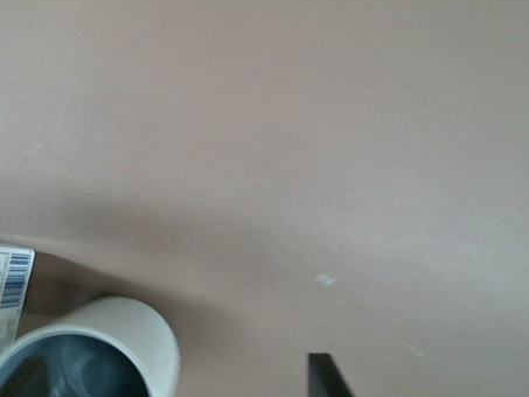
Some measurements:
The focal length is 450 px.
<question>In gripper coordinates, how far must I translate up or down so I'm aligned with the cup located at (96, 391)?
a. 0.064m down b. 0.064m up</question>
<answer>a</answer>
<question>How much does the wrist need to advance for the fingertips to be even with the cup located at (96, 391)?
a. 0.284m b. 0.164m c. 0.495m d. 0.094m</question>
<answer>d</answer>
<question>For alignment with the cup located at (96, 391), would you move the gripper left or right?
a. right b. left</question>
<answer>b</answer>
